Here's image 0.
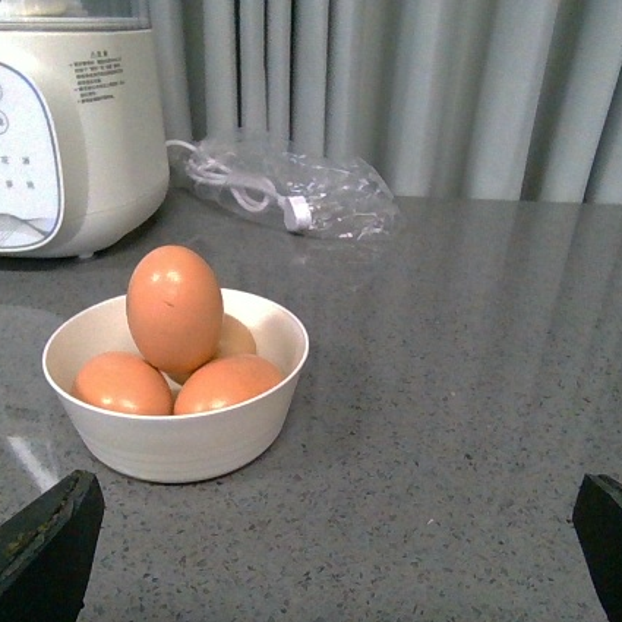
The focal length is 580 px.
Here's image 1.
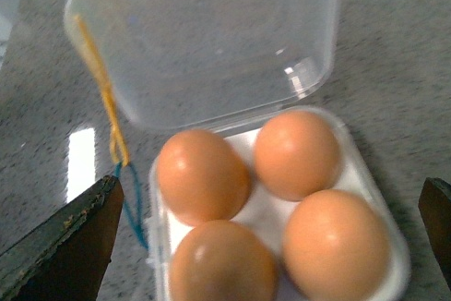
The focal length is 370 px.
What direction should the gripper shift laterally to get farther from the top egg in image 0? right
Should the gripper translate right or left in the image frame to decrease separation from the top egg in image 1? right
